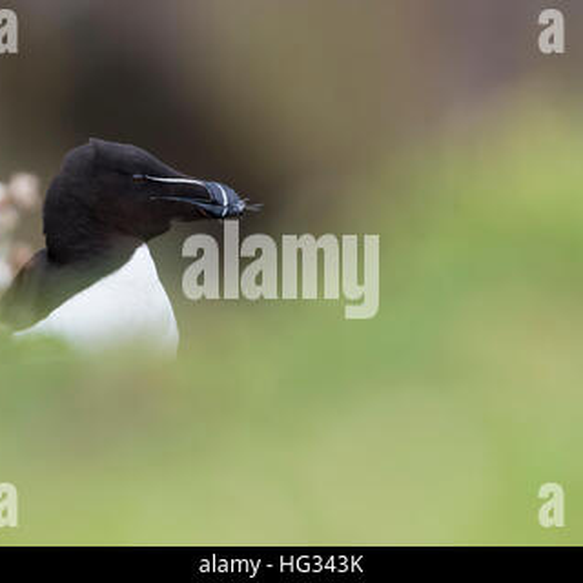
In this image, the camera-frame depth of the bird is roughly 105.8 cm.
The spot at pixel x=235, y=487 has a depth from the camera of 57.6 cm.
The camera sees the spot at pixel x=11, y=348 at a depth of 62.4 cm.
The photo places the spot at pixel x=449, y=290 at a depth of 64.1 cm.
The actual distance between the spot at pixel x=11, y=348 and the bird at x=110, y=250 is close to 43.6 cm.
